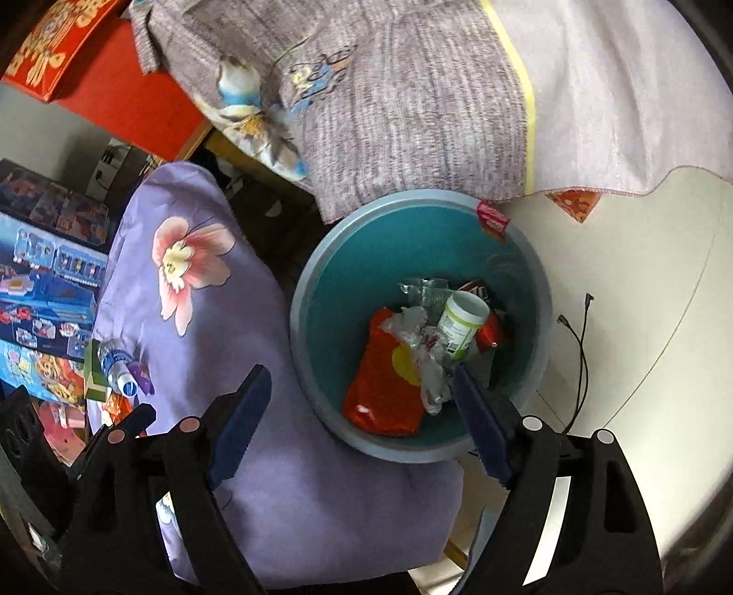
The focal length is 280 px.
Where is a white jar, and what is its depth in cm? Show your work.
Location: (460, 325)
Opposite edges: (446, 341), (476, 295)
Size in the image = √((476 − 446)² + (341 − 295)²) = 55 px
Real size ≈ 6.5 cm
Depth = focal length × real size / size in the image = 280 × 6.5 / 55 = 33.1 cm
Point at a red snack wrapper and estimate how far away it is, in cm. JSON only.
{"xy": [380, 389], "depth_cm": 27.2}
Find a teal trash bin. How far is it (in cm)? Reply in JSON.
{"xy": [320, 293], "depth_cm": 29.1}
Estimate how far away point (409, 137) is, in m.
0.22
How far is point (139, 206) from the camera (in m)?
0.37
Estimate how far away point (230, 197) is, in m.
0.56
